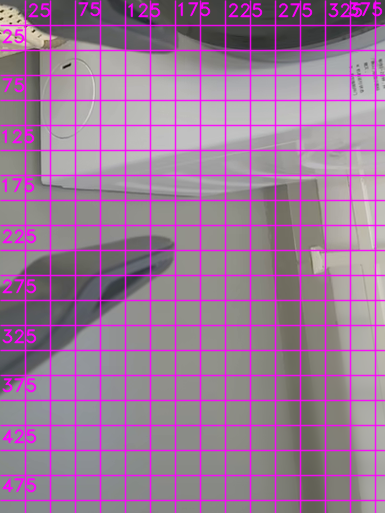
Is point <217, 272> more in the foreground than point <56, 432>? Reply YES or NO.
NO
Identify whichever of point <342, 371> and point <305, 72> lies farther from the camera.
point <342, 371>
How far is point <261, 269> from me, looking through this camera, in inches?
around 46.5 inches
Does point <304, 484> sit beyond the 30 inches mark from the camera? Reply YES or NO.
YES
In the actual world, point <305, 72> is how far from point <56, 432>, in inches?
around 20.7 inches
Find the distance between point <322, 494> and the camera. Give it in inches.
around 47.6 inches
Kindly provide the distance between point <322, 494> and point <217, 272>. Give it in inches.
around 23.3 inches
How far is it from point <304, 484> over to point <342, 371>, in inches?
around 10.6 inches
